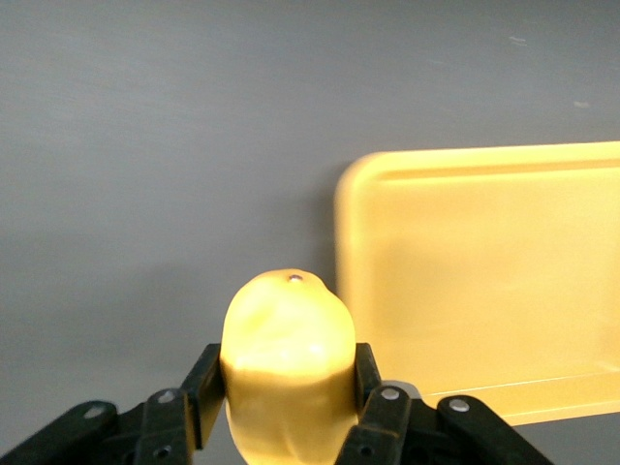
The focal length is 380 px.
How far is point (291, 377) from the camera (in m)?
0.132
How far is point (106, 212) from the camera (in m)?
0.292
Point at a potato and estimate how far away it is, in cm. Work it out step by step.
Position in the image: (287, 364)
Edges: (221, 369), (354, 365)
Apparent size = √((354 − 221)² + (369 − 365)²) = 133 px
Physical size ≈ 5.0 cm
Depth = focal length × physical size / apparent size = 380 × 5.0 / 133 = 14.3 cm
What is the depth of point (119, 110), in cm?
27.5
